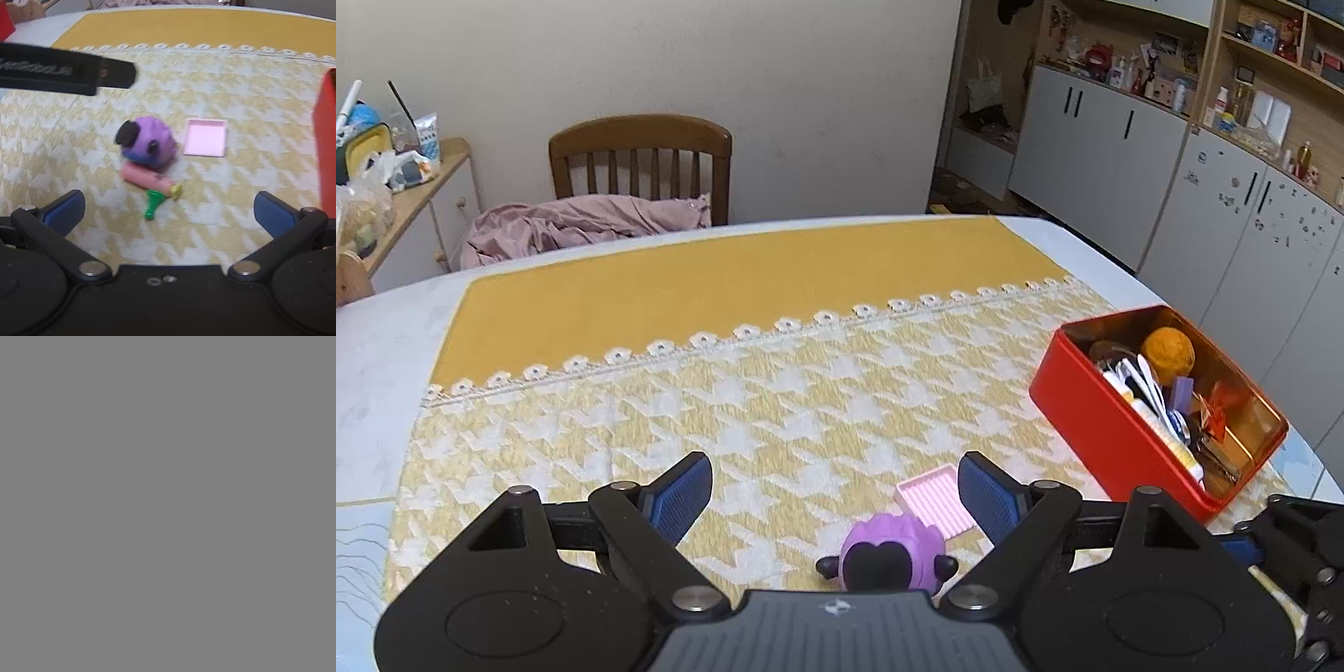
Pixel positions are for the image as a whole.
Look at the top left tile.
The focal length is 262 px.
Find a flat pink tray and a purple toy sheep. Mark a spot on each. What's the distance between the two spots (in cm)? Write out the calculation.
Flat pink tray: pixel (206, 138), depth ~ 27.4 cm
Purple toy sheep: pixel (146, 140), depth ~ 22.7 cm
Difference in the image plane ~ 5.9 cm
Depth difference = 27.4 - 22.7 = 4.7 cm
Total distance = sqrt(difference in the image plane**2 + depth difference**2) = sqrt(5.9**2 + 4.7**2) = 7.5 cm
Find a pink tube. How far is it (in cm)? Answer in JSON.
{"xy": [146, 179], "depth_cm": 23.5}
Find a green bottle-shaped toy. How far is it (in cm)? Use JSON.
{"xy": [156, 201], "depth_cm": 22.7}
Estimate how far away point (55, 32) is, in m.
0.548
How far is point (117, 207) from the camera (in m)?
0.234
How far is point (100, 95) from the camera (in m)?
0.353
